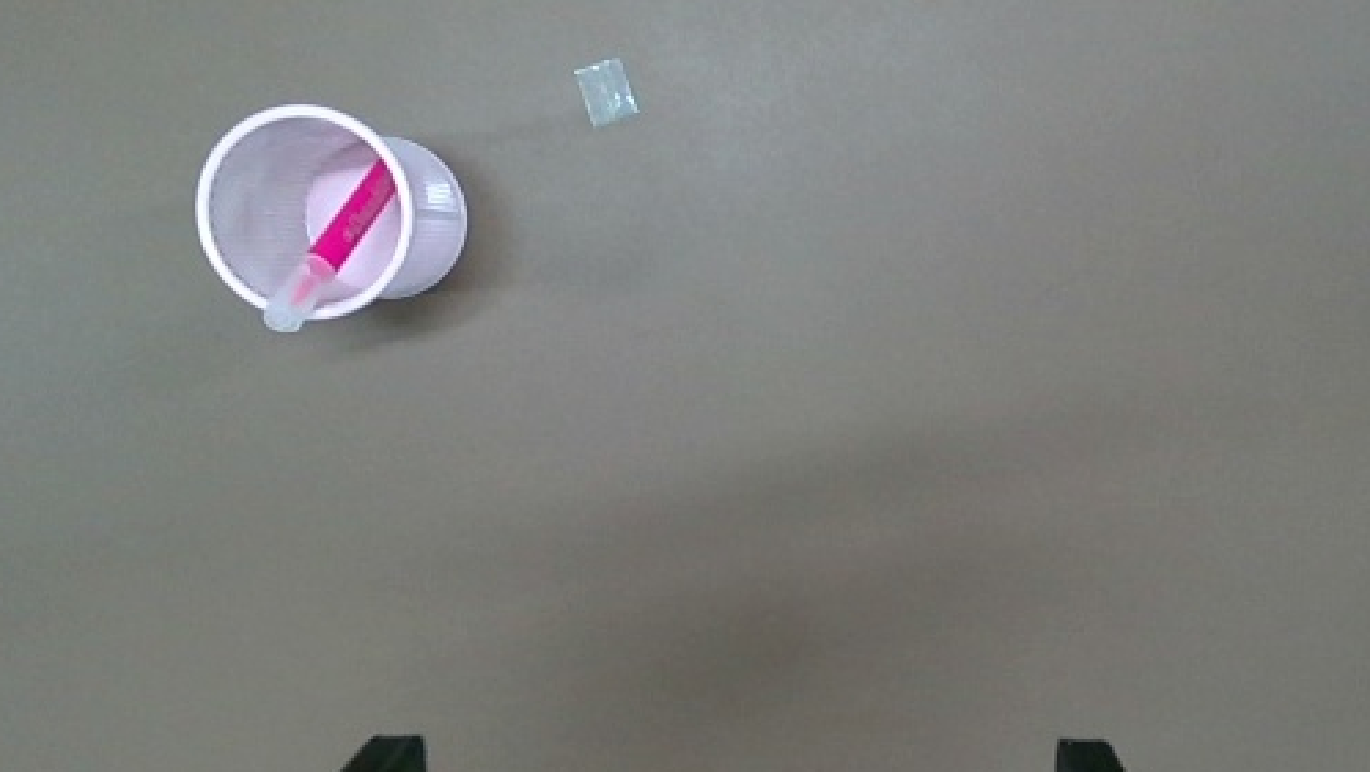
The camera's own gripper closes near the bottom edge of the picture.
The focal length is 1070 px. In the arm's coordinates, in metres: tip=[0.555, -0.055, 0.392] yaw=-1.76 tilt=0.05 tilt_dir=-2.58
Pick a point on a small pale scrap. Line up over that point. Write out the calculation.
Small pale scrap: pixel (605, 89)
Where the gripper would land: (766, 383)
Offset right in the image ≈ -0.078 m
Offset up in the image ≈ 0.151 m
Image right, in the arm's axes = (cos(yaw), sin(yaw)) = (cos(-1.76), sin(-1.76)) = (-0.188, -0.982)
Image up, in the arm's axes = (-sin(yaw), cos(yaw)) = (0.982, -0.188)
Move = offset right × image right + offset up × image up = -0.078 × (-0.188, -0.982) + 0.151 × (0.982, -0.188) = (0.163, 0.048) m
Goal = tip + move = (0.555, -0.055) + (0.163, 0.048) = (0.718, -0.007) m
Length of the move = √(0.163² + 0.048²) = 0.170 m
Lined up to begin with (within 0.02 m)? 0.170 ≥ 0.02, so no
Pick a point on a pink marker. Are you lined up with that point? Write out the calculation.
Pink marker: pixel (295, 300)
Where the gripper would land: (766, 383)
Offset right in the image ≈ -0.198 m
Offset up in the image ≈ 0.054 m
Image right, in the arm's axes = (cos(yaw), sin(yaw)) = (cos(-1.76), sin(-1.76)) = (-0.188, -0.982)
Image up, in the arm's axes = (-sin(yaw), cos(yaw)) = (0.982, -0.188)
Move = offset right × image right + offset up × image up = -0.198 × (-0.188, -0.982) + 0.054 × (0.982, -0.188) = (0.090, 0.184) m
Goal = tip + move = (0.555, -0.055) + (0.090, 0.184) = (0.645, 0.129) m
Length of the move = √(0.090² + 0.184²) = 0.205 m
Lined up (within 0.02 m)? 0.205 ≥ 0.02, so no
